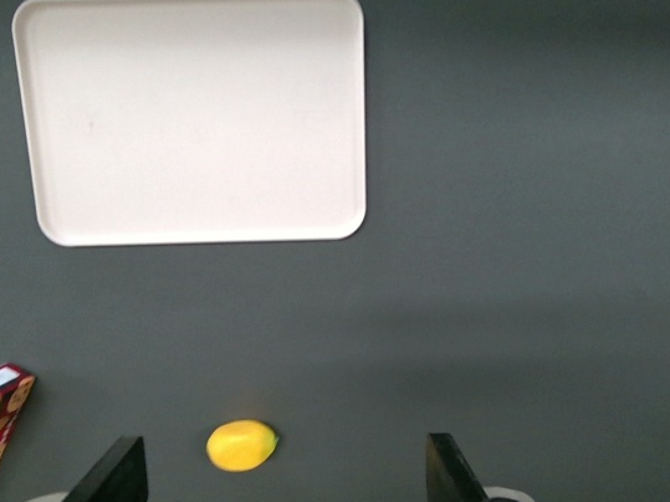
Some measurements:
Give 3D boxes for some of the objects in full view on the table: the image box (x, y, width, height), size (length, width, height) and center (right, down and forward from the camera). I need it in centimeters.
- yellow lemon: [206, 420, 72, 52]; [8.1, 5.1, 4.4]; [-11.3, 23.6, 57.7] cm

